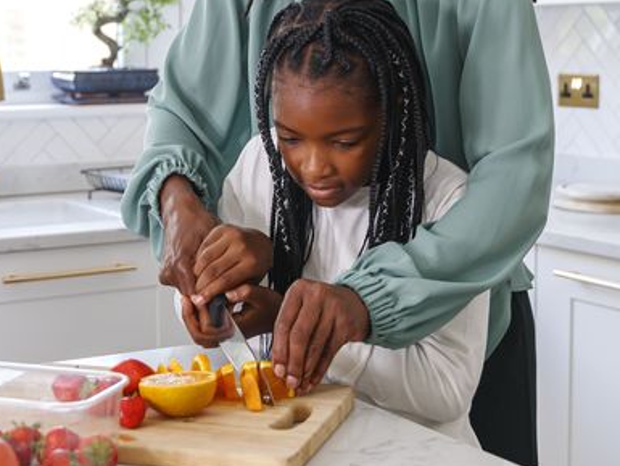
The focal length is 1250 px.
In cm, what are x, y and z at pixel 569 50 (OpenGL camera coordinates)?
(72, 51, -357)

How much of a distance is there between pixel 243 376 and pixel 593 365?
5.59 feet

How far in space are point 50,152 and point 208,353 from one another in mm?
2019

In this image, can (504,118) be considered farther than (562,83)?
No

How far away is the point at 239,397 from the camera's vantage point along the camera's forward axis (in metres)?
1.30

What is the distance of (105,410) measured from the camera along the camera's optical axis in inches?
45.7

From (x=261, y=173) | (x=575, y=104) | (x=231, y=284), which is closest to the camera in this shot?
(x=231, y=284)

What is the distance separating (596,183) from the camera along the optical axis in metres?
3.46

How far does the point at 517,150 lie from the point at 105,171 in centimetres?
226

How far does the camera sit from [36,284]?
281 cm

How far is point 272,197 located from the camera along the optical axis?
1505 millimetres

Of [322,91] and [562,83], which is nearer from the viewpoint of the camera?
[322,91]

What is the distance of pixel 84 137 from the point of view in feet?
11.5

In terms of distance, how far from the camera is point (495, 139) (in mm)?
1356

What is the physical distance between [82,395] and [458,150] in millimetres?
560

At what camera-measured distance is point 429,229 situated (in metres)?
1.30

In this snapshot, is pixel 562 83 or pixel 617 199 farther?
pixel 562 83

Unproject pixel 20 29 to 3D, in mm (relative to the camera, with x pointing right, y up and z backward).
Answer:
(-840, 587, -3554)

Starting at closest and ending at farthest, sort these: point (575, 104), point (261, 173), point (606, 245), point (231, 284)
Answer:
1. point (231, 284)
2. point (261, 173)
3. point (606, 245)
4. point (575, 104)

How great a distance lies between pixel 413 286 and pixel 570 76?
2.44 m

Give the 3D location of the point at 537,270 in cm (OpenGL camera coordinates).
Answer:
(51, -8, -296)

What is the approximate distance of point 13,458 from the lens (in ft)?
3.35

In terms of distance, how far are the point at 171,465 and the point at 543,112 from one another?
0.54m
